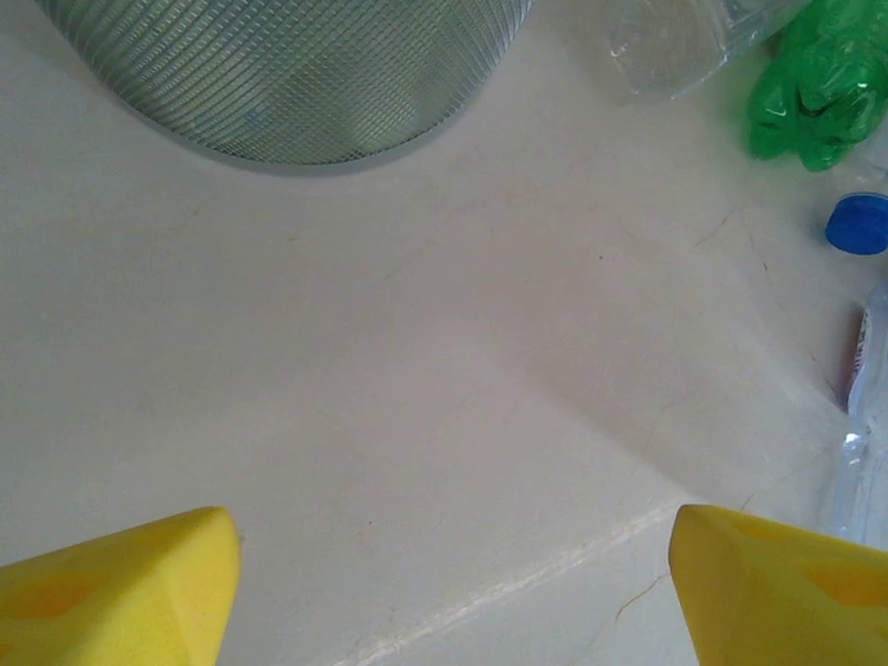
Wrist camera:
<question>Would a line sliding down from the top of the photo reach the green bottle at pixel column 819, row 100 before the blue cap at pixel column 858, row 221?</question>
<answer>Yes.</answer>
<question>Scanning sideways across the image, starting from which edge, left or right, would the green bottle at pixel column 819, row 100 turn up later?</question>
<answer>Left.</answer>
<question>If this photo were flipped upside down, would the green bottle at pixel column 819, row 100 appear above the blue cap at pixel column 858, row 221?</question>
<answer>No.</answer>
